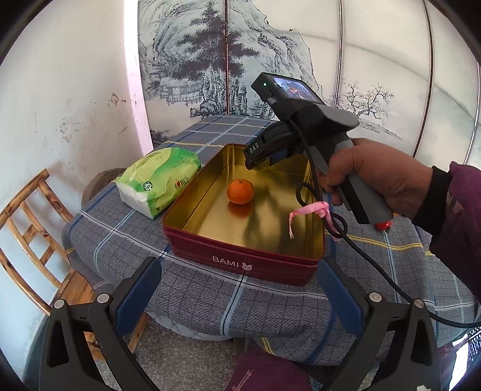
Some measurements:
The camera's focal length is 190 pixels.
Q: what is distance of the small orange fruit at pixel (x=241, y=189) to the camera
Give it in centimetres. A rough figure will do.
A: 27 centimetres
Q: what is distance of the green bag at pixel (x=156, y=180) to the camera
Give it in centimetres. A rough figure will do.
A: 26 centimetres
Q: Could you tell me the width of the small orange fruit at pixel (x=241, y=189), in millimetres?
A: 41 millimetres
